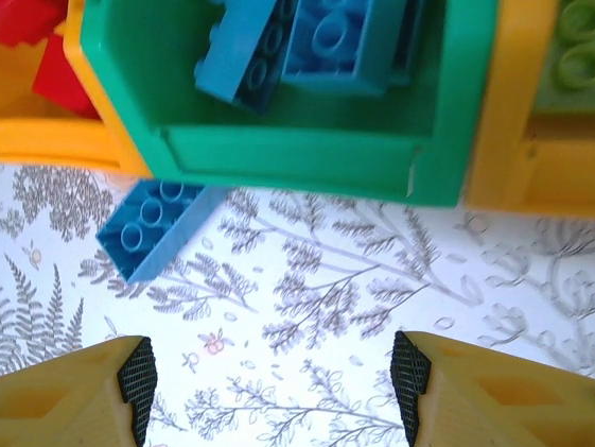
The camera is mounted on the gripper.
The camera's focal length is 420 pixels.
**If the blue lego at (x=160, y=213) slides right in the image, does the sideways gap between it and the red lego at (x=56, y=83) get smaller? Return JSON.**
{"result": "no"}

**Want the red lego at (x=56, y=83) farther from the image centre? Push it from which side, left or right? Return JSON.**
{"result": "right"}

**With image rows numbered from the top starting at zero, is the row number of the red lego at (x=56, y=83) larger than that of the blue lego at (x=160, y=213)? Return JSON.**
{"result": "no"}

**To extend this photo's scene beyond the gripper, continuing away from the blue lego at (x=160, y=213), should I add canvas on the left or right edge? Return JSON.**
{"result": "right"}

